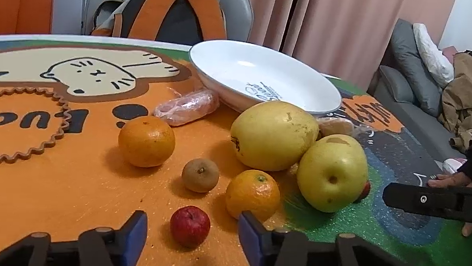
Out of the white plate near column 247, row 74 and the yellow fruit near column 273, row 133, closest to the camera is the yellow fruit.
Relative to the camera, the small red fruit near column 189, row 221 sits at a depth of 18.0 centimeters.
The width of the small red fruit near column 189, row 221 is 2.6 centimeters.
